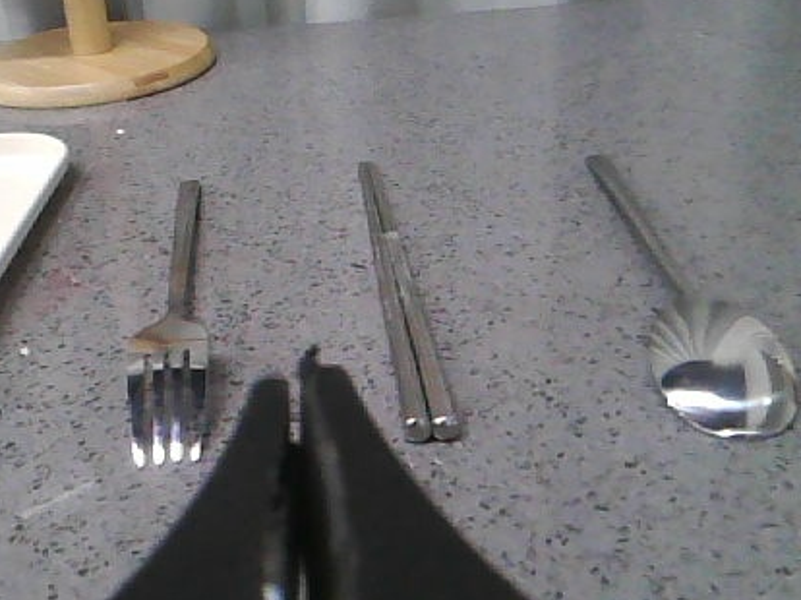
In the direction the gripper is pointing, how far off is the spoon at (722, 370)? Answer: 13.2 centimetres
How far is the fork at (167, 351) beyond where the jaws currently end, along the gripper axis? Answer: 14.3 centimetres
If I wanted my jaws lined up with the fork at (167, 351), how far would I slide sideways? Answer: left 3.8 centimetres
